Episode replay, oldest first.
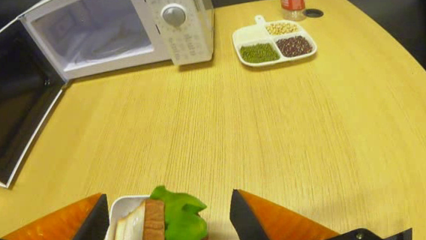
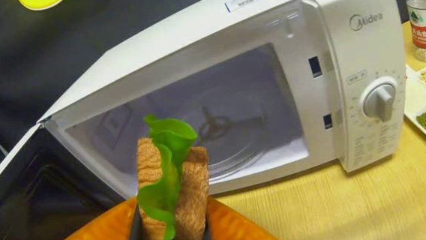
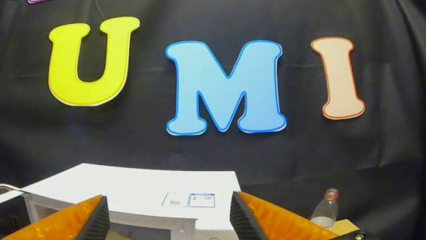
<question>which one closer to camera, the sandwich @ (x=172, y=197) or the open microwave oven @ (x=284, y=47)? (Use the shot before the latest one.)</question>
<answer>Of the two, the sandwich @ (x=172, y=197) and the open microwave oven @ (x=284, y=47), the one nearest the camera is the sandwich.</answer>
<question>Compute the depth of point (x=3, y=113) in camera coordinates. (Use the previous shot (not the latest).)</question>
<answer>The z-distance from the camera to point (x=3, y=113) is 22.9 inches.</answer>
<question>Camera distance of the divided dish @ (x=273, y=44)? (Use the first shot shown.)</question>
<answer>The divided dish @ (x=273, y=44) lies at roughly 17.9 inches from the camera.</answer>
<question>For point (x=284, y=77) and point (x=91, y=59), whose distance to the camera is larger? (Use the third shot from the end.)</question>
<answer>Depth comparison of point (x=284, y=77) and point (x=91, y=59): the farther is point (x=91, y=59).</answer>
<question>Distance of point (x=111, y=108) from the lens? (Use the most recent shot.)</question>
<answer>The distance between the lens and point (x=111, y=108) is 25.3 inches.</answer>
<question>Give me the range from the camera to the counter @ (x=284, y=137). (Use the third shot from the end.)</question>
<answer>Seen from the camera, the counter @ (x=284, y=137) lies at a depth of 12.6 inches.</answer>
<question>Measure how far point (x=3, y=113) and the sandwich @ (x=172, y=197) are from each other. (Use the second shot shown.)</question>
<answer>The distance from point (x=3, y=113) to the sandwich @ (x=172, y=197) is 32.5 inches.</answer>
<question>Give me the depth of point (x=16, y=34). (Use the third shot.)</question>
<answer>In camera coordinates, point (x=16, y=34) has a depth of 24.1 inches.</answer>
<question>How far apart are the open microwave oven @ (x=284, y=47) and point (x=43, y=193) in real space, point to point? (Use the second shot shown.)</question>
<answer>The segment joining the open microwave oven @ (x=284, y=47) and point (x=43, y=193) has a length of 11.4 inches.</answer>
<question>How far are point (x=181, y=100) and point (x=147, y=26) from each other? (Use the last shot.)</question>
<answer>A string stretched from point (x=181, y=100) to point (x=147, y=26) would measure 11.1 inches.</answer>
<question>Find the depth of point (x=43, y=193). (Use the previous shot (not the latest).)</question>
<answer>The depth at point (x=43, y=193) is 7.8 inches.</answer>
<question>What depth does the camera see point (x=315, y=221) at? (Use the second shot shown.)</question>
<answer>From where the picture was taken, point (x=315, y=221) is about 9.8 inches away.</answer>
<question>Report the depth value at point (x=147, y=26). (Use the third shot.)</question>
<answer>Point (x=147, y=26) lies at roughly 26.0 inches from the camera.</answer>
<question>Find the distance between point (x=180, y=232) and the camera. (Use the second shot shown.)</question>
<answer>The depth of point (x=180, y=232) is 4.2 inches.</answer>
